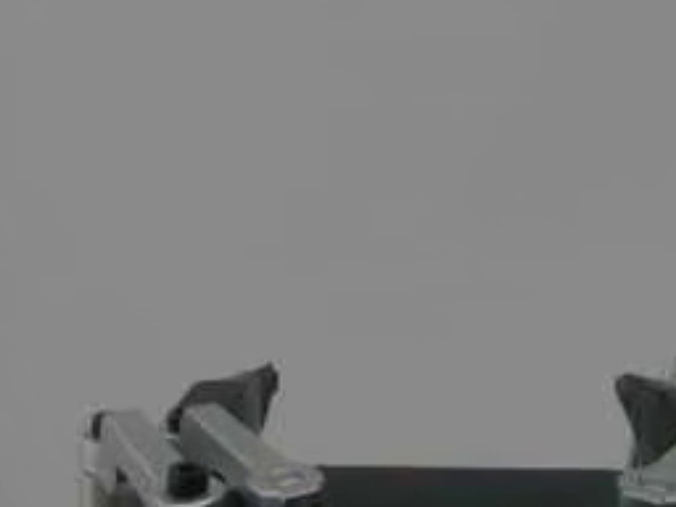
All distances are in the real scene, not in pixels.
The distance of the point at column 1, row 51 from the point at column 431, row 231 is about 0.30 m.
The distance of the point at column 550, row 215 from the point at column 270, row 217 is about 0.18 m.
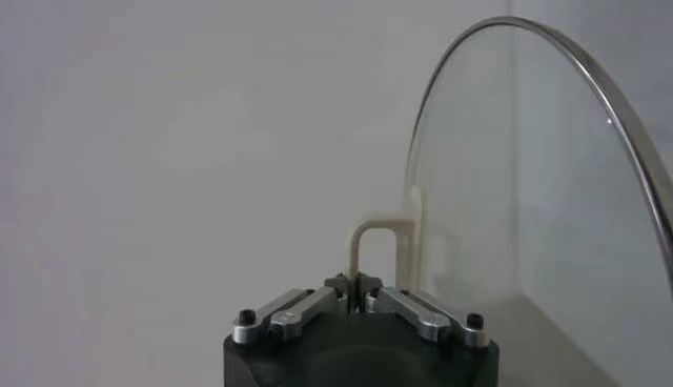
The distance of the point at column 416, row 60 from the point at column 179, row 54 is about 0.41 m.
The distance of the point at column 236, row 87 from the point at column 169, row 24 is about 0.15 m.
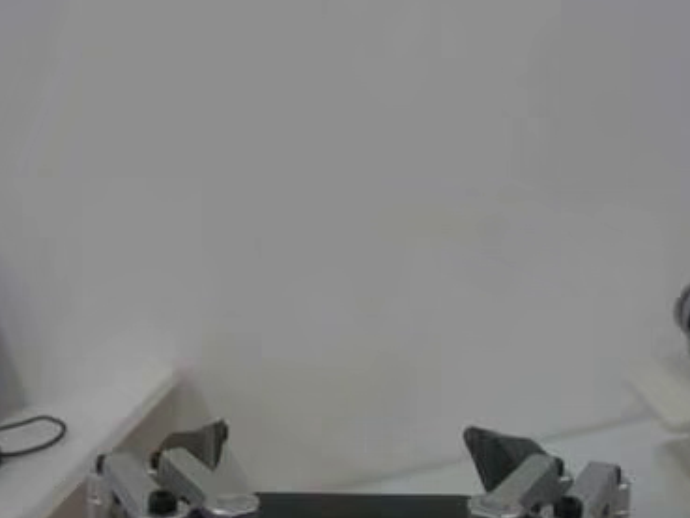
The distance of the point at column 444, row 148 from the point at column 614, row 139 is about 0.18 m.
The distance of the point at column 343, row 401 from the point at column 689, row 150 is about 0.47 m.
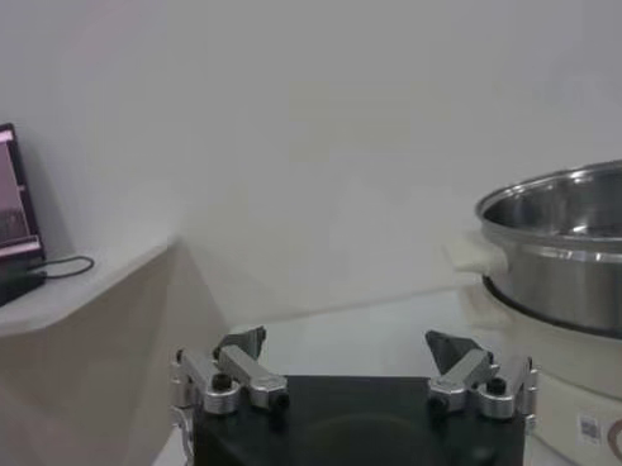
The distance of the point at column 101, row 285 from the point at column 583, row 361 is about 0.56 m.
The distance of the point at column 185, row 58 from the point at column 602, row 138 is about 0.71 m.
